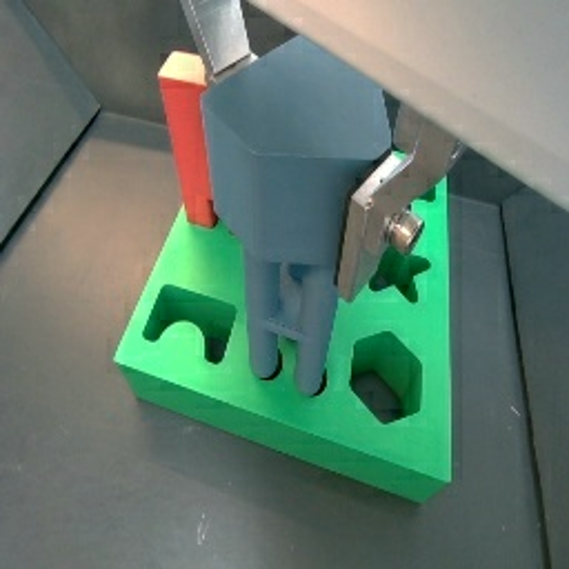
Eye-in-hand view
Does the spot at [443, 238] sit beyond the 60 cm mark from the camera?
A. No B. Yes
A. No
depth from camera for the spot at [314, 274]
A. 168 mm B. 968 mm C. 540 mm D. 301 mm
A. 168 mm
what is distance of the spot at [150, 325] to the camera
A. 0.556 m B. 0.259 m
B. 0.259 m
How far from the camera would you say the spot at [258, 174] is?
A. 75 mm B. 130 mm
B. 130 mm
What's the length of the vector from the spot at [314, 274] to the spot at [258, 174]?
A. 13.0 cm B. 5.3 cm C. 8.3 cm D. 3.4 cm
B. 5.3 cm
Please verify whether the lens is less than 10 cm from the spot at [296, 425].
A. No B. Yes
A. No
